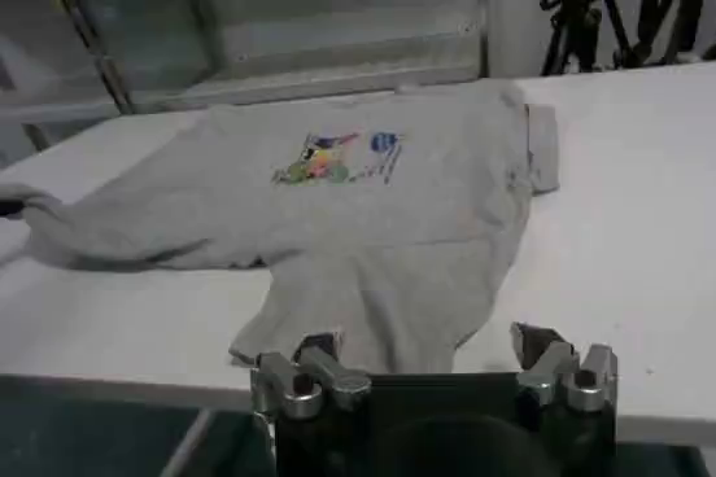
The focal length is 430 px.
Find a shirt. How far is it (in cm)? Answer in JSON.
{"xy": [391, 195], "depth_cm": 43.2}
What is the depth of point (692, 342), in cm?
24.3
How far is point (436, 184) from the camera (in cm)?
43.2
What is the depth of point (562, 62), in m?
1.08
